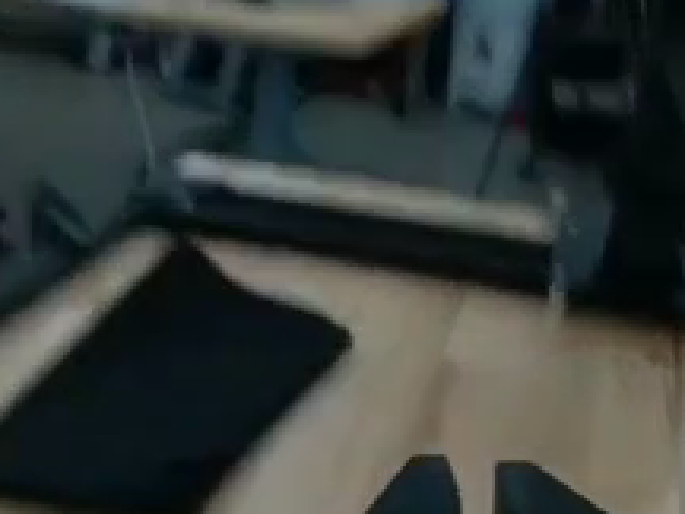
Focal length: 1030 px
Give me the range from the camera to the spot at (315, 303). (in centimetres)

67.6 centimetres.

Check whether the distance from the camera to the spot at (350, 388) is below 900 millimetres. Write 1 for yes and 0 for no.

1

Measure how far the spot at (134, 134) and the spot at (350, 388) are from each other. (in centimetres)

305.4 centimetres.

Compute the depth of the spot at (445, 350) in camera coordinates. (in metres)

0.624 metres.

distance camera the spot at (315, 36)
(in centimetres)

212.7 centimetres.

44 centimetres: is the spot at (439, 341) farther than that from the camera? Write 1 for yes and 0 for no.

1

